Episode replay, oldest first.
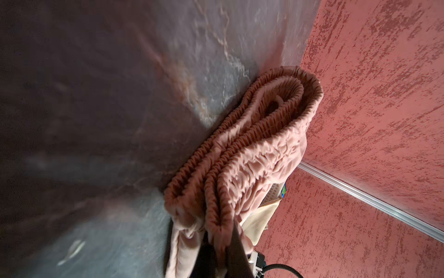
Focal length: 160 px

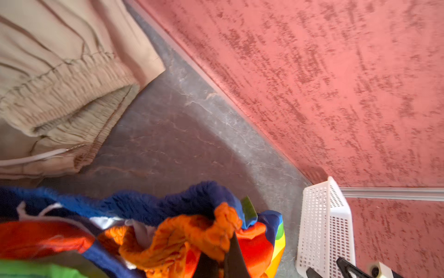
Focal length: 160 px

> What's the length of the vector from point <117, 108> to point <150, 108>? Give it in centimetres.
~7.1 cm
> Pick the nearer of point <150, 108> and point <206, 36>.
Point <150, 108>
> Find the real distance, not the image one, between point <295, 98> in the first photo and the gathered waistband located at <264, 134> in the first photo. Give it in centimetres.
~4.0 cm
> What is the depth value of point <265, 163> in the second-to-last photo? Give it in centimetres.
~11.3 cm
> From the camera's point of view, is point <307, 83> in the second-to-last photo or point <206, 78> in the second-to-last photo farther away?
Point <307, 83> in the second-to-last photo
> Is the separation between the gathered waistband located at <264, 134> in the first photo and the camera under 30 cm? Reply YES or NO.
YES
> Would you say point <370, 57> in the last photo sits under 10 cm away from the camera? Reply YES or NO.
NO
